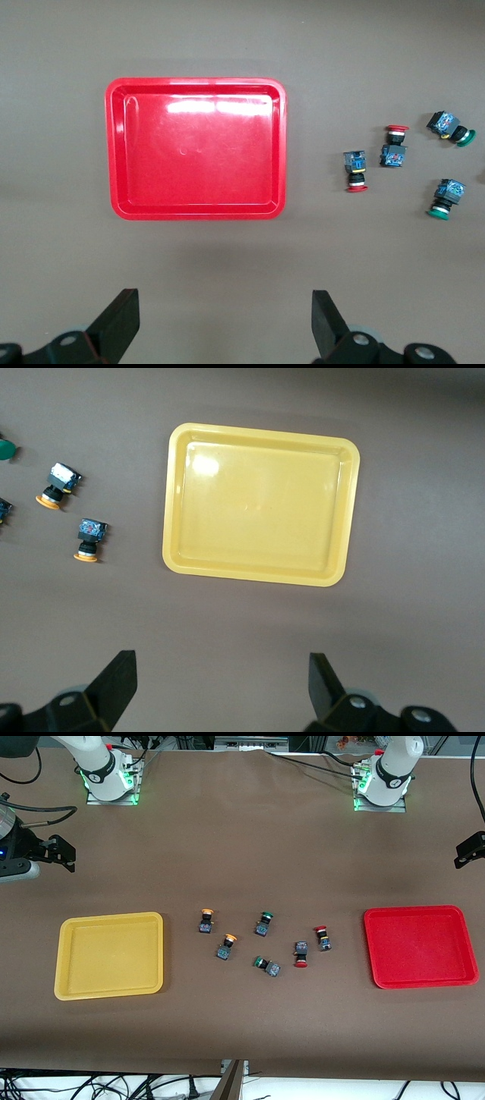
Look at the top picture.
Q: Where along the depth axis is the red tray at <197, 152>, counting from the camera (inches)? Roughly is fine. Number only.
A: 23
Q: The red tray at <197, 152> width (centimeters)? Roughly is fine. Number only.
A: 33
